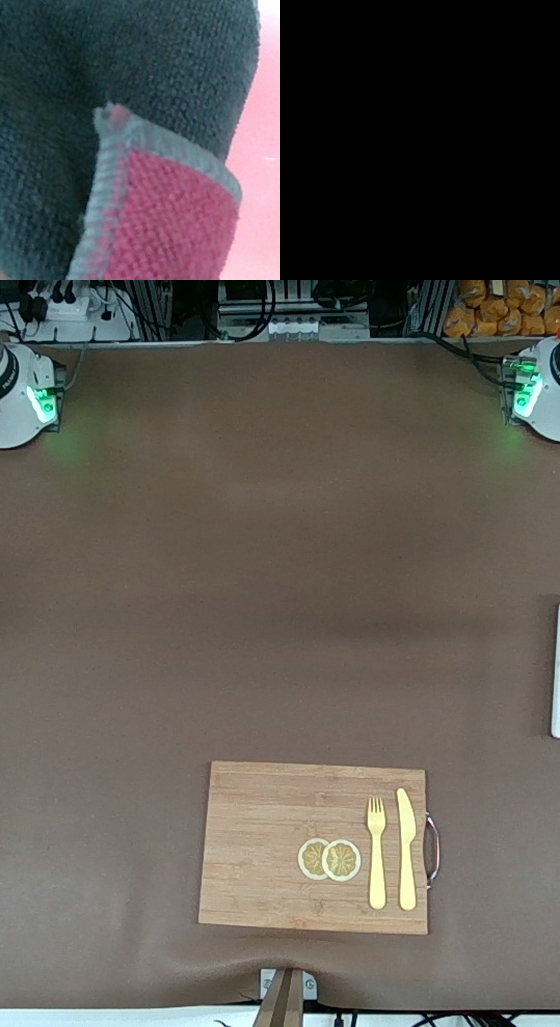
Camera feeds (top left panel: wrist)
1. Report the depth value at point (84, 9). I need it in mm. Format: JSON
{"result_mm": 185}
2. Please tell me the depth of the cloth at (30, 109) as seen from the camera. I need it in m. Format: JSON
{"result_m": 0.161}
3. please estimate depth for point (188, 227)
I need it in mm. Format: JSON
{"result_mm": 118}
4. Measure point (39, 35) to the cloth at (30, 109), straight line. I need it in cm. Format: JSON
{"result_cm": 3.3}
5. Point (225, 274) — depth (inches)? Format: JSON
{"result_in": 17.5}
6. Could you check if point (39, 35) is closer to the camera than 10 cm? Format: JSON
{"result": false}
